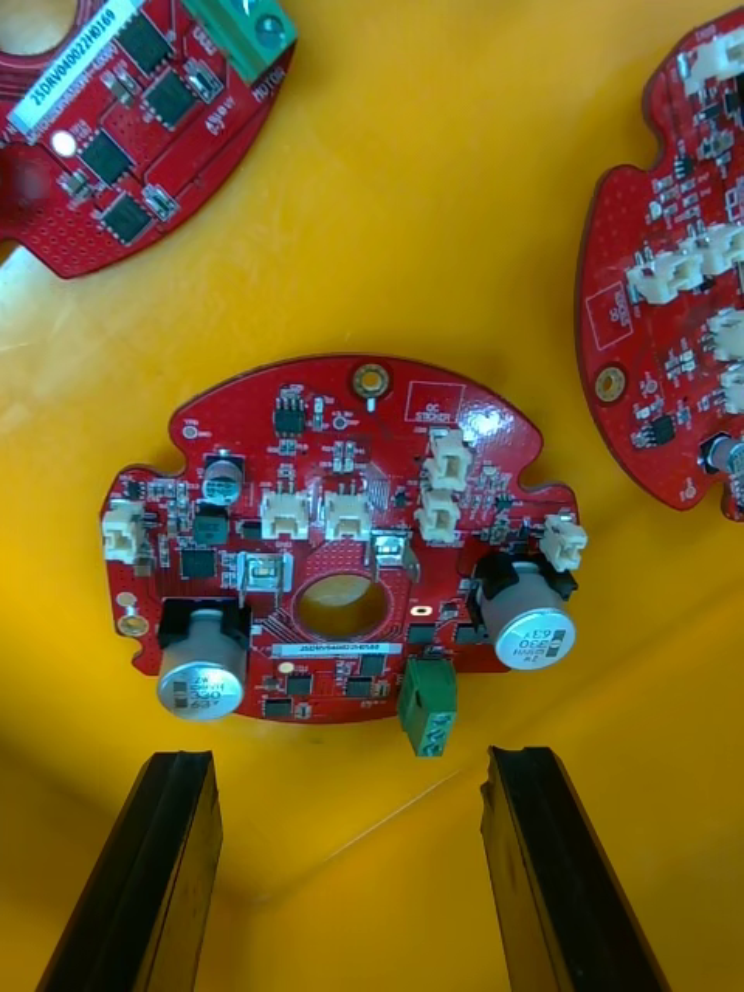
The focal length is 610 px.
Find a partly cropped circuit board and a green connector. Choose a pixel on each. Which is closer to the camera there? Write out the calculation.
Partly cropped circuit board: pixel (659, 321), depth ≈ 10.3 cm
Green connector: pixel (427, 704), depth ≈ 12.5 cm
Comparison: 10.3 < 12.5
Answer: partly cropped circuit board
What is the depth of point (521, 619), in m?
0.11
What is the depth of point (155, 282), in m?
0.10
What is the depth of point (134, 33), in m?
0.09
